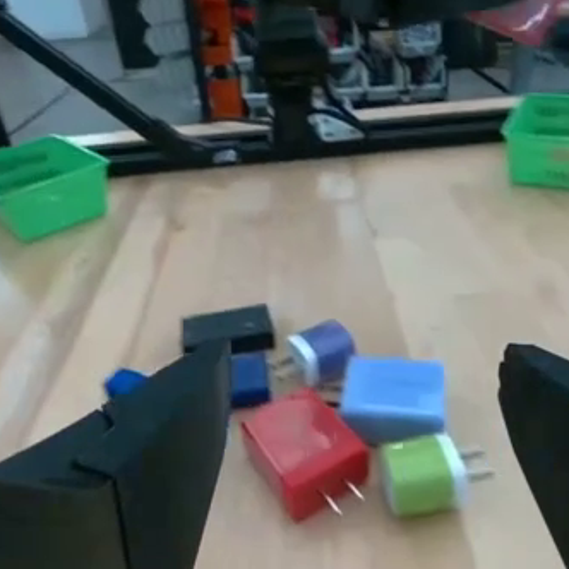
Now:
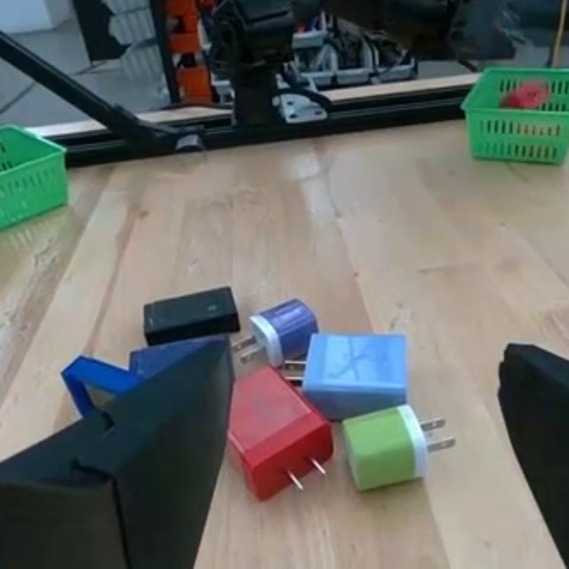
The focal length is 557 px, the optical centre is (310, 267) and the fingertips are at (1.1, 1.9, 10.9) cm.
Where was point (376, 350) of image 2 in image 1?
[413, 375]
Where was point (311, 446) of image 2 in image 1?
[347, 469]
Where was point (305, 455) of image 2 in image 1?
[342, 478]
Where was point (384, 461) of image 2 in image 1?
[421, 489]
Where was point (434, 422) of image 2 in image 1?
[472, 452]
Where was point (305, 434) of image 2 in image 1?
[343, 457]
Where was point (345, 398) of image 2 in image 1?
[383, 423]
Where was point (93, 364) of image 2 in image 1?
[132, 376]
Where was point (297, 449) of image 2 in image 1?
[334, 472]
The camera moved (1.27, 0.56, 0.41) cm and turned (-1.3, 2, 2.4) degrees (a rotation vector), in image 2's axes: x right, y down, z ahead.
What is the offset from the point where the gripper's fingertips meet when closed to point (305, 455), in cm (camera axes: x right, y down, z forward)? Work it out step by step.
Match in image 1: (342, 478)
Lens distortion: small
With the camera's turn undone = (342, 478) rotated by (1.3, -2, -2.4) degrees = (331, 462)
Disparity in x = 331 - 305 = 26 px
Pixels from centre = 331 - 310 = 21 px
Depth = (focal length * move right - pixels from centre * move ahead) / disparity = (557 * 1.27 - 21 * 0.41) / 26 = (707.39 - 8.61) / 26 = 698.78 / 26 = 26.9 cm
Right of the camera = (x - centre x) * depth / focal length = (305 - 310) * 26.9 / 557 = -0.2 cm
Down from the camera = (y - centre y) * depth / focal length = (455 - 267) * 26.9 / 557 = 9.1 cm
From the fingertips = (right, down, depth) - fingertips = (-0.2, 9.1, 26.9) - (1.1, 1.9, 10.9) = (-1.3, 7.2, 16.0) cm
Between the fingers? no
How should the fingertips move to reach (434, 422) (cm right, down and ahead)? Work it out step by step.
Match in image 1: (472, 452)
Lens distortion: small
With the camera's turn undone = (472, 452) rotated by (1.3, -2, -2.4) degrees = (457, 430)
Disparity in x = 457 - 434 = 23 px
Pixels from centre = 457 - 310 = 147 px
Depth = (focal length * move right - pixels from centre * move ahead) / disparity = (557 * 1.27 - 147 * 0.41) / 23 = (707.39 - 60.27) / 23 = 647.12 / 23 = 28.1 cm
Right of the camera = (x - centre x) * depth / focal length = (434 - 310) * 28.1 / 557 = 6.3 cm
Down from the camera = (y - centre y) * depth / focal length = (422 - 267) * 28.1 / 557 = 7.8 cm
From the fingertips = (right, down, depth) - fingertips = (6.3, 7.8, 28.1) - (1.1, 1.9, 10.9) = (5.2, 5.9, 17.2) cm
Between the fingers? no
